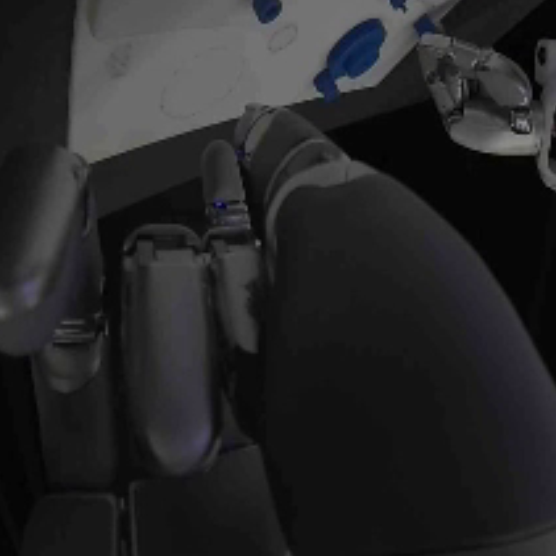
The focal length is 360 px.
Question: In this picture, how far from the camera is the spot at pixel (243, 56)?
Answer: Close to 21.7 cm.

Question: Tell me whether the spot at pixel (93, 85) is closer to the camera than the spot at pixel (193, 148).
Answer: Yep

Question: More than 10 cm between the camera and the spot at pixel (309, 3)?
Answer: Yep

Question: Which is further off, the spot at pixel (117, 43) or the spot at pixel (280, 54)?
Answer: Farther: the spot at pixel (280, 54)

